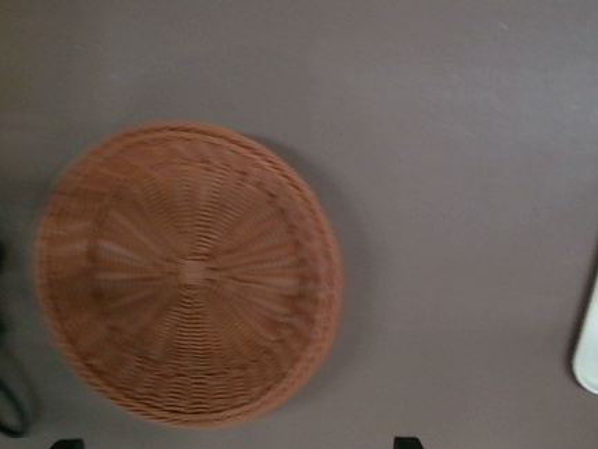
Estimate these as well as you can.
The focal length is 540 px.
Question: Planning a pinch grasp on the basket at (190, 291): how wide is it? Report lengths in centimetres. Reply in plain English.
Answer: I'd say 28.9 cm.

